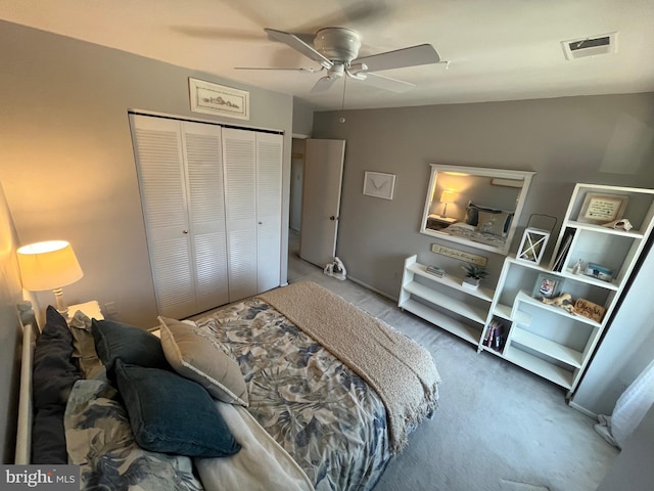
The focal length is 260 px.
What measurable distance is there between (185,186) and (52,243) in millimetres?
1009

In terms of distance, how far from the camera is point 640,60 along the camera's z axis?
55.8 inches

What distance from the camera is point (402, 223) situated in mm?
3318

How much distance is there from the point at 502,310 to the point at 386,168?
2.01m

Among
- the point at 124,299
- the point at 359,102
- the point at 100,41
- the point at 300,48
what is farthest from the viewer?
the point at 359,102

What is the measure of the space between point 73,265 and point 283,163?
2.13 metres

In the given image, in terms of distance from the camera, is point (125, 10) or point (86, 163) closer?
point (125, 10)

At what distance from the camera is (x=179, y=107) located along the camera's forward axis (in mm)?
2252

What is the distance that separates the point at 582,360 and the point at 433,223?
171cm

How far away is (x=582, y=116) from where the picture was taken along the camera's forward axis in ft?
6.77

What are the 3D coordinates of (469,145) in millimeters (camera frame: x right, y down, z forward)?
(1444, -1009, 2664)

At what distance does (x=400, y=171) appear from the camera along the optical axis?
3.22 meters

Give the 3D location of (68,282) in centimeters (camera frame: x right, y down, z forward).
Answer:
(-151, 22, 154)

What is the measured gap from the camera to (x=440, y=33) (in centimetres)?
130

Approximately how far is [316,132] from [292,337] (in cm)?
326

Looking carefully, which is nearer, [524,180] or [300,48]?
[300,48]

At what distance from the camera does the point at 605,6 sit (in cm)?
101

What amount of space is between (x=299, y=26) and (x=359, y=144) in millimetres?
2296

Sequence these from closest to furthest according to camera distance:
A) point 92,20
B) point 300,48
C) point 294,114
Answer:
point 300,48, point 92,20, point 294,114

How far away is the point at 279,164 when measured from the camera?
306 centimetres

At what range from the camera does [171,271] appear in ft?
8.40

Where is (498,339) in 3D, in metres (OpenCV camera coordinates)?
(1.66, 0.91, 2.55)

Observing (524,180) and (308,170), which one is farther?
(308,170)
